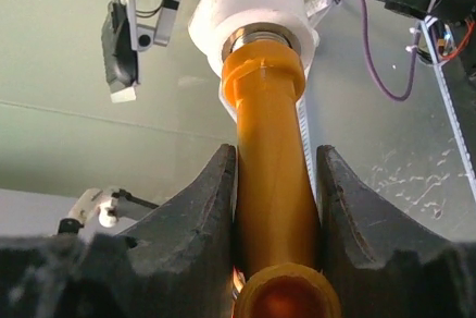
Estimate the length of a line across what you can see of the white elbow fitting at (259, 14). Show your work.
True size ≈ 4.2 cm
Endpoints: (191, 36), (303, 1)
Size in pixels = √((303 - 191)² + (36 - 1)²) = 117 px
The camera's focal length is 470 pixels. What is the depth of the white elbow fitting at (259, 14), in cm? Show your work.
Depth = focal length × true size / size in pixels = 470 × 4.2 / 117 = 16.9 cm
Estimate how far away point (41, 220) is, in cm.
185.6
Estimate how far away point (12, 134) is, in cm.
166.3
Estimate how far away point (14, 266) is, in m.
0.033
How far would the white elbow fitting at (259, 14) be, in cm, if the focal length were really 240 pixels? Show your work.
Depth = focal length × true size / size in pixels = 240 × 4.2 / 117 = 8.6 cm
